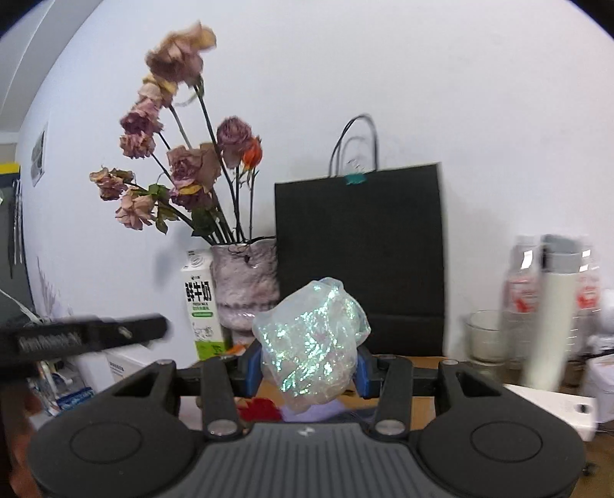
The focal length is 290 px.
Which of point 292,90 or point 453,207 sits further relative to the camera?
point 292,90

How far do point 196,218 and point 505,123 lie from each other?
56.8cm

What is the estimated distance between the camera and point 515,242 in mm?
388

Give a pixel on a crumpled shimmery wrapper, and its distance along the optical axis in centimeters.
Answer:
(313, 345), 11.7 centimeters

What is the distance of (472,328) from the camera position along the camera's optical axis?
35.3 centimetres

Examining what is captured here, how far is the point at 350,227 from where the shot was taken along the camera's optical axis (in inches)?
15.51

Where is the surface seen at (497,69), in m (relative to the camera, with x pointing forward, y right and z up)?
(0.320, 0.336, 0.370)

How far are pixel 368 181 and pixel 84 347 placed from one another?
1.213 ft

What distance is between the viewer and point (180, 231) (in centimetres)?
66.3

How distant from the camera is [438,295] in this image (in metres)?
0.346

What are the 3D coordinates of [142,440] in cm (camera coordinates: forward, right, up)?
(4.5, -3.4, -3.4)

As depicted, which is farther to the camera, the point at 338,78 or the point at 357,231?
the point at 338,78

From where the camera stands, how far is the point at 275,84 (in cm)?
48.6

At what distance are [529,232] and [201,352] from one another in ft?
2.205

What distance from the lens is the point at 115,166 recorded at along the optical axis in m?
0.741

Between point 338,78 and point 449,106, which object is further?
point 338,78

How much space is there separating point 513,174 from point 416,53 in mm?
276

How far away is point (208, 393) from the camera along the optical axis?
0.232 ft
